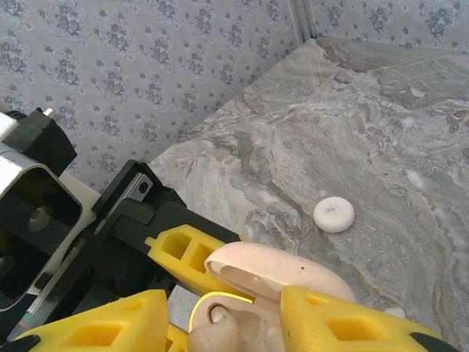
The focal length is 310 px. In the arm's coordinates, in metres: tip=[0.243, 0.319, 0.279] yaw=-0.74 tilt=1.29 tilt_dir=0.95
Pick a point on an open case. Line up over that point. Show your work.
Open case: pixel (282, 272)
Going straight down, the gripper lands at: (239, 318)
Error right in the image ~ 0.018 m
Error up in the image ~ 0.008 m
Image right, in the arm's axes = (cos(yaw), sin(yaw)) = (cos(-0.74), sin(-0.74)) = (0.738, -0.674)
Image up, in the arm's axes = (-sin(yaw), cos(yaw)) = (0.674, 0.738)
Move = error right * image right + error up * image up = 0.018 * (0.738, -0.674) + 0.008 * (0.674, 0.738) = (0.019, -0.006) m
Target = tip + move = (0.243, 0.319) + (0.019, -0.006) = (0.262, 0.313) m
Distance to move = sqrt(0.019**2 + (-0.006)**2) = 0.01992 m
Already lined up (within 0.02 m)? 0.01992 < 0.02, so yes
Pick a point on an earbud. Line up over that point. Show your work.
Earbud: pixel (213, 343)
Going straight down, the gripper lands at: (239, 318)
Error right in the image ~ -0.008 m
Error up in the image ~ -0.007 m
Image right, in the arm's axes = (cos(yaw), sin(yaw)) = (cos(-0.74), sin(-0.74)) = (0.738, -0.674)
Image up, in the arm's axes = (-sin(yaw), cos(yaw)) = (0.674, 0.738)
Move = error right * image right + error up * image up = -0.008 * (0.738, -0.674) + (-0.007) * (0.674, 0.738) = (-0.011, 0.000) m
Target = tip + move = (0.243, 0.319) + (-0.011, 0.000) = (0.232, 0.319) m
Distance to move = sqrt((-0.011)**2 + 0.000**2) = 0.011 m
Already lined up (within 0.02 m)? 0.011 < 0.02, so yes
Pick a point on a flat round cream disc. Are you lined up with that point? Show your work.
Flat round cream disc: pixel (334, 214)
Going straight down, the gripper lands at: (239, 318)
Error right in the image ~ 0.053 m
Error up in the image ~ 0.207 m
Image right, in the arm's axes = (cos(yaw), sin(yaw)) = (cos(-0.74), sin(-0.74)) = (0.738, -0.674)
Image up, in the arm's axes = (-sin(yaw), cos(yaw)) = (0.674, 0.738)
Move = error right * image right + error up * image up = 0.053 * (0.738, -0.674) + 0.207 * (0.674, 0.738) = (0.179, 0.117) m
Target = tip + move = (0.243, 0.319) + (0.179, 0.117) = (0.422, 0.436) m
Distance to move = sqrt(0.179**2 + 0.117**2) = 0.214 m
Lined up (within 0.02 m)? 0.214 >= 0.02, so no
